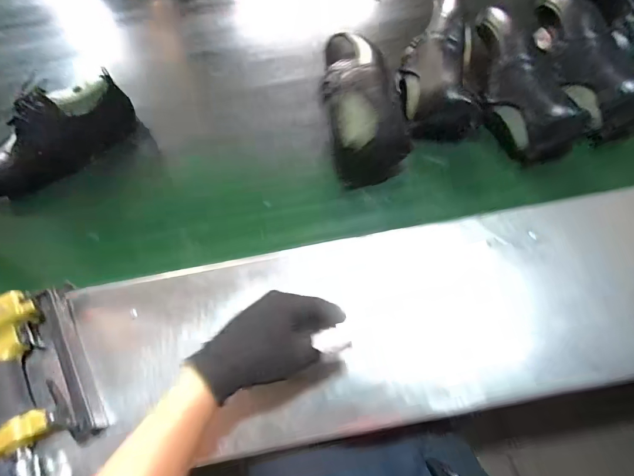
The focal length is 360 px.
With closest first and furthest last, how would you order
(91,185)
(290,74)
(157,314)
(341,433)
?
1. (341,433)
2. (157,314)
3. (91,185)
4. (290,74)

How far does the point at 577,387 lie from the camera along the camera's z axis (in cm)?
39.9

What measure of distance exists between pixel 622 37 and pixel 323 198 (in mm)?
546

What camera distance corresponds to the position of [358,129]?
0.487 m

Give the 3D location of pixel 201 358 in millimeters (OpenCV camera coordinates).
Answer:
(-100, 105, 312)

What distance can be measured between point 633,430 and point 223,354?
120.3 cm

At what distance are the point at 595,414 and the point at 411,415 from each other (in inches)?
42.68

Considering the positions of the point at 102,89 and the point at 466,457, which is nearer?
the point at 466,457

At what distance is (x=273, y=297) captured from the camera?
35.0 centimetres

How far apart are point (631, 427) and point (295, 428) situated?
111.2 centimetres

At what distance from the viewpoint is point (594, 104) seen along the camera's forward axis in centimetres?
53.1

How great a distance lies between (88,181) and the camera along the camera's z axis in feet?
1.882

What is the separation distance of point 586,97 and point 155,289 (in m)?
0.671

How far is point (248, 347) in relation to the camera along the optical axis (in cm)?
32.7

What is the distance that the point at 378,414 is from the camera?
39.9 cm

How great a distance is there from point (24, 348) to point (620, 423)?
4.575ft

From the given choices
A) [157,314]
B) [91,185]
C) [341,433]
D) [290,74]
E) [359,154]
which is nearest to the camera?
[341,433]

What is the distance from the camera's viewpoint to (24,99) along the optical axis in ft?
1.712

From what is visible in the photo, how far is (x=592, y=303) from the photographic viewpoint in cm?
42.5

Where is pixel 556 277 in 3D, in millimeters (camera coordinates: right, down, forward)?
(293, 49, 441)

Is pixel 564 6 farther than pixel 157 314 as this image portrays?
Yes

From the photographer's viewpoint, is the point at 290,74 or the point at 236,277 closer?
the point at 236,277

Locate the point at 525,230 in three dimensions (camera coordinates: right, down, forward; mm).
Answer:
(270, -10, 467)
